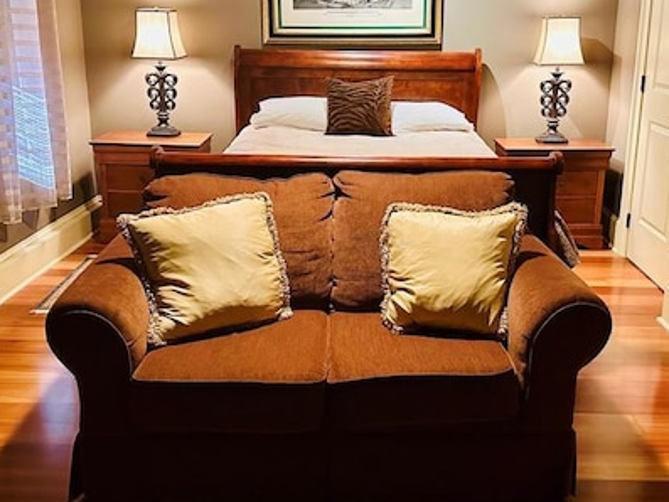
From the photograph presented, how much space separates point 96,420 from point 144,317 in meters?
0.31

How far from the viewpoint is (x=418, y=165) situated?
2.85 meters

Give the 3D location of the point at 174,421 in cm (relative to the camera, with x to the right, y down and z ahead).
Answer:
(-44, 47, 218)

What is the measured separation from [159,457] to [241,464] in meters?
0.23

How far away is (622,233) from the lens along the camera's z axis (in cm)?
473

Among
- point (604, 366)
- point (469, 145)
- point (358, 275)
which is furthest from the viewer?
point (469, 145)

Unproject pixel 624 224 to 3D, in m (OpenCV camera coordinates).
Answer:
(1.77, -0.16, 4.70)

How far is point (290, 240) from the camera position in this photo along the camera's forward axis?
2.61m

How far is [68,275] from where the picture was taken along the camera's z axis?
14.3ft

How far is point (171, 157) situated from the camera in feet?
9.36

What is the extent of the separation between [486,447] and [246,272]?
0.88 metres

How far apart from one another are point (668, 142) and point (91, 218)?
11.5 ft

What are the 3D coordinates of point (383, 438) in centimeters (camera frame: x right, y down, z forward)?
(14, 53, 223)

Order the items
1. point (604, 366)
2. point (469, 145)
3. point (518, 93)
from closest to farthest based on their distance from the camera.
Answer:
point (604, 366) → point (469, 145) → point (518, 93)

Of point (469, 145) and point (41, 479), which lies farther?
point (469, 145)

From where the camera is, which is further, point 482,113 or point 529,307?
point 482,113

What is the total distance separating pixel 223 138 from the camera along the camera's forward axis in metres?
5.24

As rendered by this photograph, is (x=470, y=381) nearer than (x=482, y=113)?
Yes

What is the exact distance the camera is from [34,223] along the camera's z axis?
432cm

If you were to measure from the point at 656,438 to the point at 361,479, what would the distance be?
3.72ft

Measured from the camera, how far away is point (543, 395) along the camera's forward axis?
218 cm

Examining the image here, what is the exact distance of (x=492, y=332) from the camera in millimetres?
2361

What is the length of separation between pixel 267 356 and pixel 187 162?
0.94 metres
